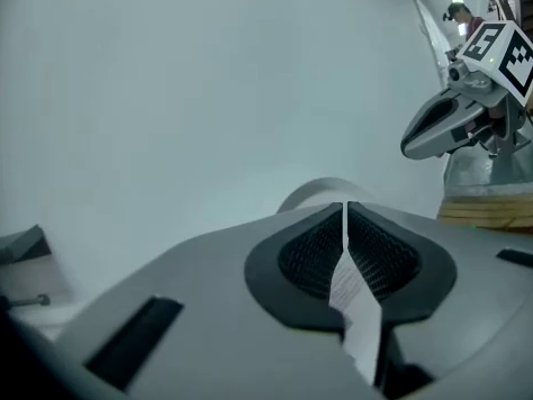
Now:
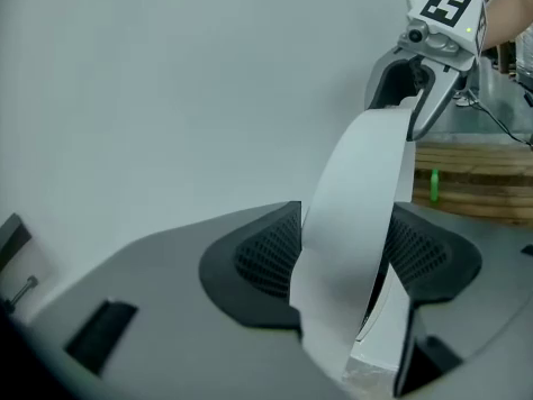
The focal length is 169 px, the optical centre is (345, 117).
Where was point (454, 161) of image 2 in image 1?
[491, 215]
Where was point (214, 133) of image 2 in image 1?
[273, 190]
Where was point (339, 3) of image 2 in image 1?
[380, 65]
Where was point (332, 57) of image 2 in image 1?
[376, 117]
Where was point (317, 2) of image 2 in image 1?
[363, 65]
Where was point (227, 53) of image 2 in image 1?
[291, 114]
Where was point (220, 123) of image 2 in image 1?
[280, 180]
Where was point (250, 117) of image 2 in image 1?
[307, 176]
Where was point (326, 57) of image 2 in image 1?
[372, 117]
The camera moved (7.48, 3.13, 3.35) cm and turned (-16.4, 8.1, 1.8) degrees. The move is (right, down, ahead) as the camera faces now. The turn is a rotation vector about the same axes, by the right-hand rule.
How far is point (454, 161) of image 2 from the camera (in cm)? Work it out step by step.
In image 1: (491, 215)
Lens distortion: too large to triangulate
Depth ≈ 110.0 cm
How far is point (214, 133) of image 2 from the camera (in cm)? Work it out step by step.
In image 1: (273, 190)
Lens distortion: too large to triangulate
Depth ≈ 29.4 cm
